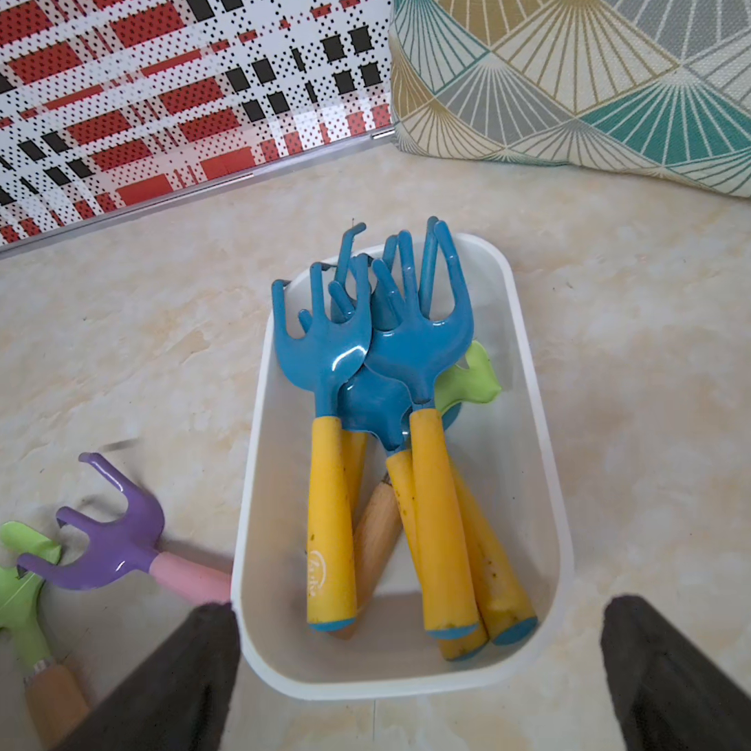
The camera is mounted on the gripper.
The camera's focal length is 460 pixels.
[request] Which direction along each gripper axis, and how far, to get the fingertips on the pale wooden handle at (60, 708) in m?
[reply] Looks like 0.204 m to the left, 0.190 m down and 0.092 m forward.
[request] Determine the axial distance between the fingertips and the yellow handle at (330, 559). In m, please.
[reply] Estimated 0.108 m.
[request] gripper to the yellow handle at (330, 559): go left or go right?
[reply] From what I can see, left.
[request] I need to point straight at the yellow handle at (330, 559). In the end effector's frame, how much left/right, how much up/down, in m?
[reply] The in-plane displacement from the gripper axis to the yellow handle at (330, 559) amounts to 0.043 m to the left and 0.095 m down.
